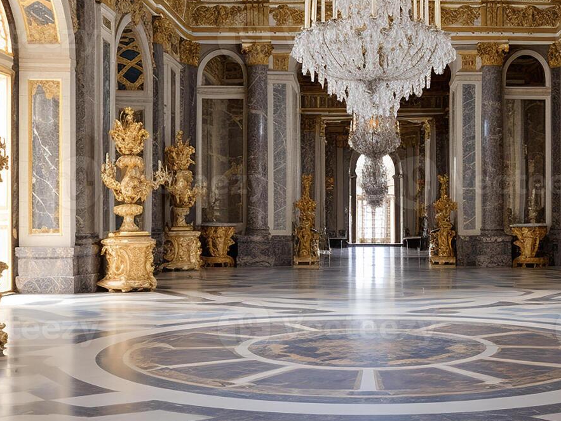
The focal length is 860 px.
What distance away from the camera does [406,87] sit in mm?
13591

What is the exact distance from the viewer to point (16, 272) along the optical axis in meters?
12.7

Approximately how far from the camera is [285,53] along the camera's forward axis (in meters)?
19.4

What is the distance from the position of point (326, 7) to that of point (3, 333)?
1289cm

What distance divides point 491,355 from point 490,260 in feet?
40.3

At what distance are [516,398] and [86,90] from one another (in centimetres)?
942

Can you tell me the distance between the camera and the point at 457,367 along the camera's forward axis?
642cm

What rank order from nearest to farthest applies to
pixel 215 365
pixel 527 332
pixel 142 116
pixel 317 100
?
1. pixel 215 365
2. pixel 527 332
3. pixel 142 116
4. pixel 317 100

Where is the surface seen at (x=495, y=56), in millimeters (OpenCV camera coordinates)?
(4810, -3438, 18720)

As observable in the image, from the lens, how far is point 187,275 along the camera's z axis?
55.3ft

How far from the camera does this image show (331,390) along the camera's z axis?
568cm

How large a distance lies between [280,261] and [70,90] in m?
7.69

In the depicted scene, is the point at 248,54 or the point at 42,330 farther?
the point at 248,54

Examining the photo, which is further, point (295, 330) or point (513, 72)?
point (513, 72)

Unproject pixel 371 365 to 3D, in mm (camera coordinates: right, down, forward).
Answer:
(704, 1194, 6547)

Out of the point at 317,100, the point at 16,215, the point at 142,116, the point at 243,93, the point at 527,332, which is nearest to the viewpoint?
the point at 527,332

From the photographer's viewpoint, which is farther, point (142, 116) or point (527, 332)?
point (142, 116)

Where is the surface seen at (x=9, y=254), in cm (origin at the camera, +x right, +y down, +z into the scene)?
(-383, 63, 1272)

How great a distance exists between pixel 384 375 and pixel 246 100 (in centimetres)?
1407

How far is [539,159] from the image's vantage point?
65.4 feet

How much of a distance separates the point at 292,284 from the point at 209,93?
24.5 ft

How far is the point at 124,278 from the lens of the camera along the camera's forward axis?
43.7 ft

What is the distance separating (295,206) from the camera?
65.7ft
